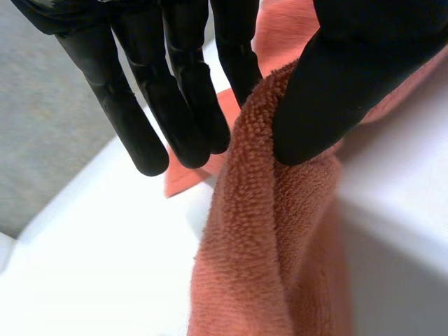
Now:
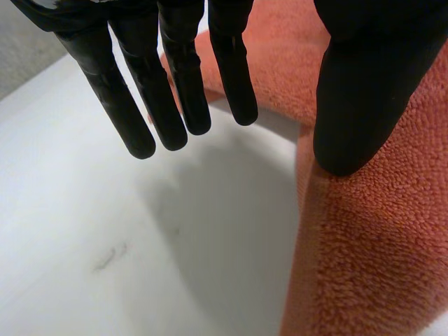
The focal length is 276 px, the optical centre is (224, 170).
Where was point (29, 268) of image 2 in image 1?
out of view
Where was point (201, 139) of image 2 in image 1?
hidden
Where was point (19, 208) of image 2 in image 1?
[75, 294]
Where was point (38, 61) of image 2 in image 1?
[93, 146]
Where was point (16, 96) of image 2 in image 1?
[77, 181]
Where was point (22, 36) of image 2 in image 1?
[80, 129]
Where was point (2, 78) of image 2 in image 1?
[66, 166]
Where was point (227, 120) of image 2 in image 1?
hidden
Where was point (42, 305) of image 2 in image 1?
out of view
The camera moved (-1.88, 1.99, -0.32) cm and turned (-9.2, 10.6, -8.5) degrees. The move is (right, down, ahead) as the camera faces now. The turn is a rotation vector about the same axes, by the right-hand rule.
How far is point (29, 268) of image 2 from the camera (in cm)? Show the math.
Match in image 1: out of view, so can't triangulate
Depth ≈ 20.6 cm
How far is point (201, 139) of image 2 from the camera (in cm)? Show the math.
Match in image 1: hidden, so can't triangulate
Depth ≈ 21.8 cm
